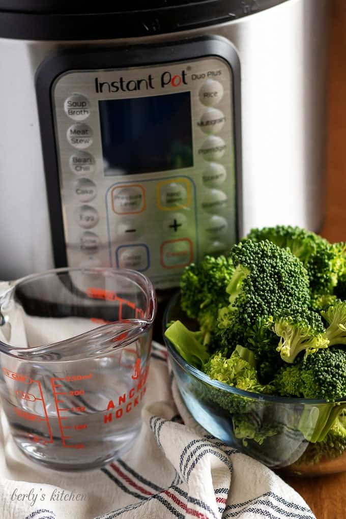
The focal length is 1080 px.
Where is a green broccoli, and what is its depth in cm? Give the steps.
Position in the image: (261, 295)
Opposite edges: (244, 345), (278, 247)
Apparent span = √((278 − 244)² + (345 − 247)²) = 104 px
Real span ≈ 6.8 cm
Distance = focal length × real span ÷ apparent span = 1080 × 6.8 ÷ 104 = 70.6 cm
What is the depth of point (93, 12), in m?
0.700
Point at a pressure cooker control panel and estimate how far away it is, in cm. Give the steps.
Position in the image: (147, 165)
Opposite edges: (151, 65), (156, 286)
Apparent span = √((156 − 151)² + (286 − 65)²) = 221 px
Real span ≈ 15.6 cm
Distance = focal length × real span ÷ apparent span = 1080 × 15.6 ÷ 221 = 76.2 cm
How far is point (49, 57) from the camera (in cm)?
71.9
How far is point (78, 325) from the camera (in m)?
0.811
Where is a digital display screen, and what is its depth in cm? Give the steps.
Position in the image: (146, 134)
Opposite edges: (103, 141), (191, 126)
Apparent span = √((191 − 103)² + (141 − 126)²) = 89 px
Real span ≈ 6.2 cm
Distance = focal length × real span ÷ apparent span = 1080 × 6.2 ÷ 89 = 75.2 cm
